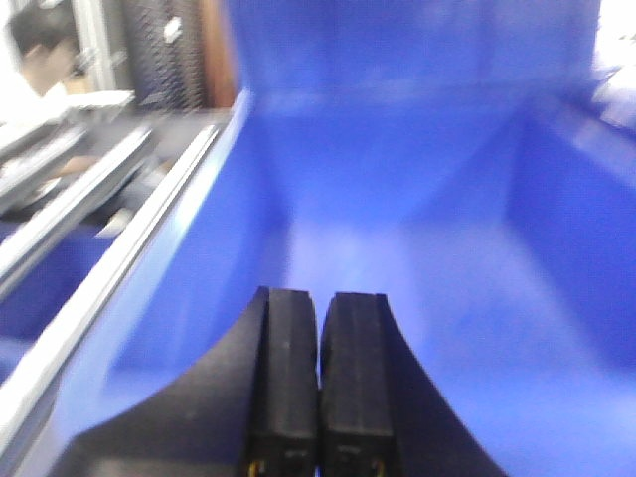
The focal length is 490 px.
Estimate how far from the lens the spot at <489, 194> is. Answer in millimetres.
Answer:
Around 616 mm.
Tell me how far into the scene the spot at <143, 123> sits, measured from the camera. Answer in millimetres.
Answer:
It's about 1109 mm away.
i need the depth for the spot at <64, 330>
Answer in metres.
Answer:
It's about 0.501 m away.
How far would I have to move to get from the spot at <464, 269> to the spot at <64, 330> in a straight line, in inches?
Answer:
Around 16.7 in, point to point.
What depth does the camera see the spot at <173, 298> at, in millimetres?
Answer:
Around 284 mm.
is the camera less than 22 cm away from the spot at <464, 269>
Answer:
no
